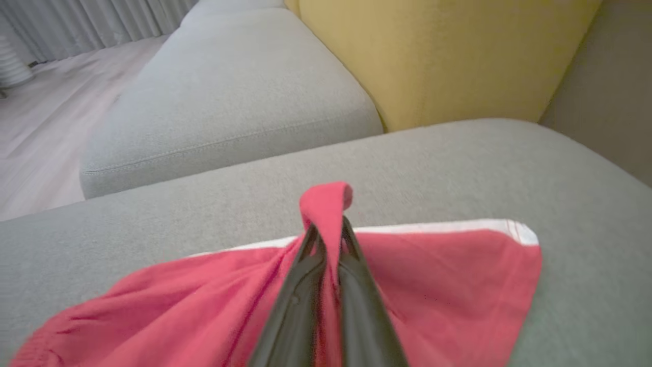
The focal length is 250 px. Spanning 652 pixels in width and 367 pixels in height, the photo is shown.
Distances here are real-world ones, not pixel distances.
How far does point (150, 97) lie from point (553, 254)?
0.65 metres

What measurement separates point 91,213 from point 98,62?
2915 mm

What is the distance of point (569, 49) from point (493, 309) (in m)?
0.47

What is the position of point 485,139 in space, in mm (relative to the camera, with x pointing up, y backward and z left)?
(80, -307, -196)

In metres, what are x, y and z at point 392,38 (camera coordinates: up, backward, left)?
(0.267, -0.401, -0.106)

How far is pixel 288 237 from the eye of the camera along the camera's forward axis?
0.20 m

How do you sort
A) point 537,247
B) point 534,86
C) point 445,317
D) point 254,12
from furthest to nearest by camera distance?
point 254,12
point 534,86
point 537,247
point 445,317

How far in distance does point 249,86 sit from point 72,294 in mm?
419

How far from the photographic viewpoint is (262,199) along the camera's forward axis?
25.1 centimetres

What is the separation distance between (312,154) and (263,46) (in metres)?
0.52

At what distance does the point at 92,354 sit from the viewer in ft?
0.41

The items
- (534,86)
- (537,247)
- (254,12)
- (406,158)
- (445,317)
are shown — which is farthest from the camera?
(254,12)

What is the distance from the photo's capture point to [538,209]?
0.22 meters

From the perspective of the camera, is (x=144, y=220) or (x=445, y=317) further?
(x=144, y=220)

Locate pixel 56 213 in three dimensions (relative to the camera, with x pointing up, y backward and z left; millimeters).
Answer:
(-10, -263, 297)

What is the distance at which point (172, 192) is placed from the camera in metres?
0.27

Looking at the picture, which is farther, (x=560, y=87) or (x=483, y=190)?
(x=560, y=87)

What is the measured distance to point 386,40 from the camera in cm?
41.8

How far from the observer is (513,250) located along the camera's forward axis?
0.550 ft

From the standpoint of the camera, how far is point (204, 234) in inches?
8.76

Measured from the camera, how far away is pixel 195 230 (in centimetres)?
22.7

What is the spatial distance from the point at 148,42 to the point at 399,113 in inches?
125.16

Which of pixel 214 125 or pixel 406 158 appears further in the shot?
pixel 214 125
